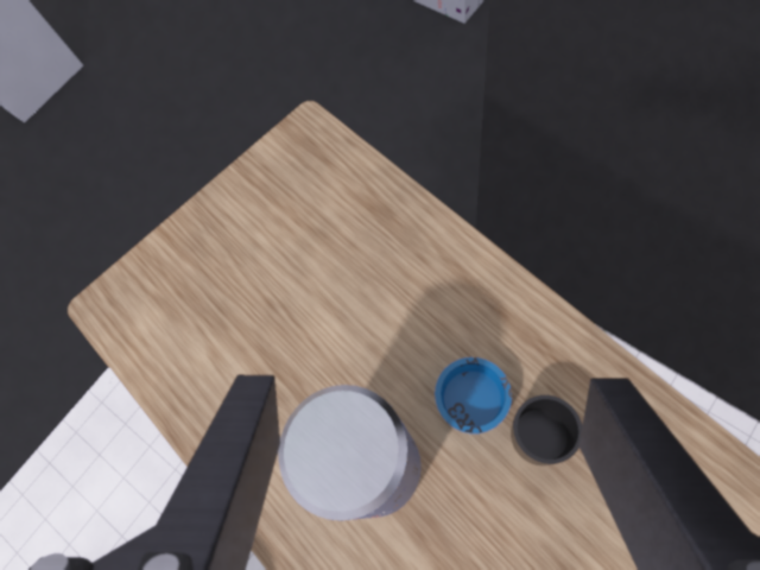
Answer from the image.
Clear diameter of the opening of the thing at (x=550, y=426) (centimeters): 4 cm
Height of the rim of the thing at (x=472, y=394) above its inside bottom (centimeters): 2 cm
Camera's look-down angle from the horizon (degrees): 67 degrees
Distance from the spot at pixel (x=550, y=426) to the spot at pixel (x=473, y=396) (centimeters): 6 cm
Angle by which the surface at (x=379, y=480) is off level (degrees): 0 degrees
